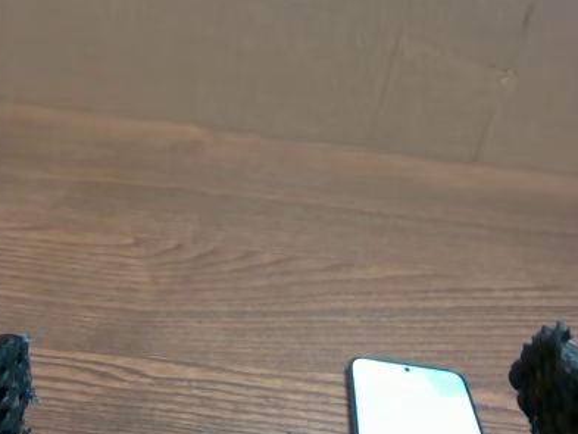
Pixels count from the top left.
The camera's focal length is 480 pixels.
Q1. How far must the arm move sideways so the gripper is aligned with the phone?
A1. right 9.0 cm

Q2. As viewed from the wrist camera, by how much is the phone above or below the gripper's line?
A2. down 16.9 cm

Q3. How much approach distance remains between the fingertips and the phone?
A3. about 12.1 cm

